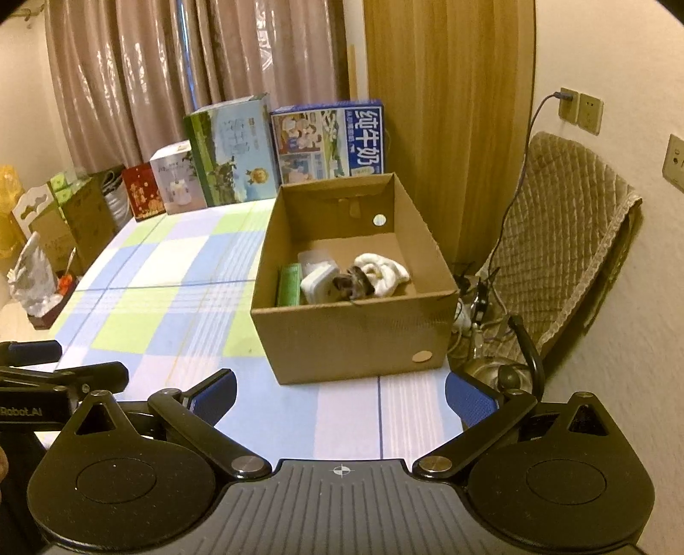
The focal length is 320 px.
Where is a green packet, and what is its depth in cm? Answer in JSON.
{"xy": [289, 284], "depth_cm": 44.7}
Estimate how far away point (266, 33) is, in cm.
111.0
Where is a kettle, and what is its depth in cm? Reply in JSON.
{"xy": [505, 367], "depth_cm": 49.2}
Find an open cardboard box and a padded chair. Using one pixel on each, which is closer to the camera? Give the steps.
Open cardboard box: at (342, 337), depth: about 33.4 cm
Padded chair: at (569, 239), depth: about 59.5 cm
Compare the depths: 33.4 < 59.5
Answer: open cardboard box
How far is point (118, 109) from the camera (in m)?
1.23
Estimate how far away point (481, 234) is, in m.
1.02
